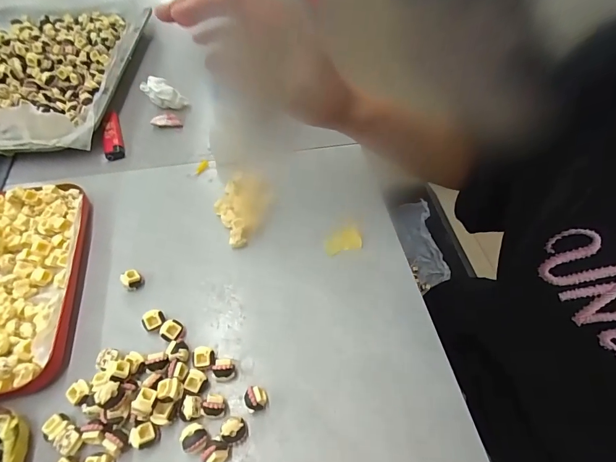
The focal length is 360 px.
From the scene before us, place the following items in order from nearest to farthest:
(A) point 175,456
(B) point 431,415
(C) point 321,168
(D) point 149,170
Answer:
1. (A) point 175,456
2. (B) point 431,415
3. (D) point 149,170
4. (C) point 321,168

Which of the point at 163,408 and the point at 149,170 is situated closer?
the point at 163,408

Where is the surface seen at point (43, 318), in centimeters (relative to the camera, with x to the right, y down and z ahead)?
(-20.1, 6.6, 27.1)

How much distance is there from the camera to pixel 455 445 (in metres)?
0.252

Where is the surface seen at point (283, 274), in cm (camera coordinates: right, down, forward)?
(-2.2, 4.0, 32.4)

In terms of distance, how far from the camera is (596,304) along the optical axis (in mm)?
234

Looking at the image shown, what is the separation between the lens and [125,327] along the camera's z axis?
0.940 feet

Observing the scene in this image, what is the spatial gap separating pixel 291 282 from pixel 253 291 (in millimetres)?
34

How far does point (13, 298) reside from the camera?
29.1 centimetres

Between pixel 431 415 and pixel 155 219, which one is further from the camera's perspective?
pixel 155 219

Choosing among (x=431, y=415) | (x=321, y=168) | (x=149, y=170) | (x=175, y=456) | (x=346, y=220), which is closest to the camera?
(x=175, y=456)

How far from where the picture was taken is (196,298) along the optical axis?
30.9 cm

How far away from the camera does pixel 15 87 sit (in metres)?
0.457

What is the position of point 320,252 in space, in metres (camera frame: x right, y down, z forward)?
(0.012, 0.021, 0.336)

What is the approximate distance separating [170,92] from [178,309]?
28.5cm

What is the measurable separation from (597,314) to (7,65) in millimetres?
685

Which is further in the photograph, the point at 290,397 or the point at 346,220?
the point at 346,220

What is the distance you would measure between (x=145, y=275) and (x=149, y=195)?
9.4cm

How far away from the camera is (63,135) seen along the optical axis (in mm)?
392

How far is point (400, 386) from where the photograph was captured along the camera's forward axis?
27.1cm

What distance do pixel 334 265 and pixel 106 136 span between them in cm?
30.3

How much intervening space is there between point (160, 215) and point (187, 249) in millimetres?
51

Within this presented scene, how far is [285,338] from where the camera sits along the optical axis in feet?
0.941
